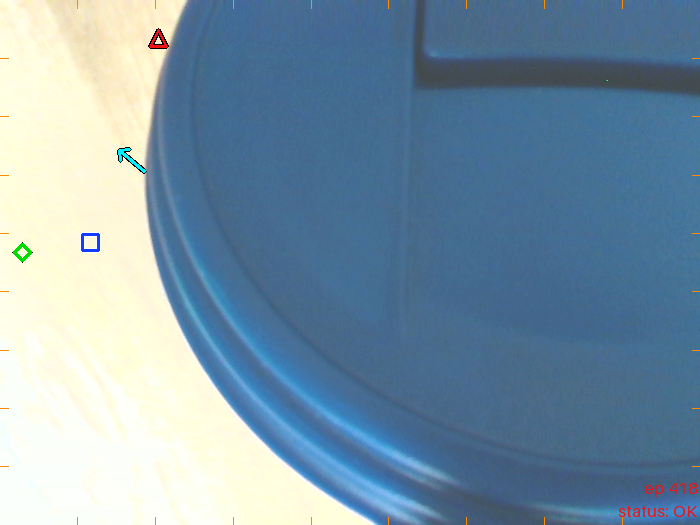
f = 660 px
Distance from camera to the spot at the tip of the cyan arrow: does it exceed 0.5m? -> no
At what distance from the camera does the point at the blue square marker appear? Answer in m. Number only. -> 0.306
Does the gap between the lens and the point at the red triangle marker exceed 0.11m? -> yes
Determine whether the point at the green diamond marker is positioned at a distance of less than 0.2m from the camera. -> no
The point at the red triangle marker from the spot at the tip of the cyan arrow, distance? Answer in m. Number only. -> 0.051
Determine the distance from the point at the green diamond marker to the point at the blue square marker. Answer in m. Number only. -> 0.028
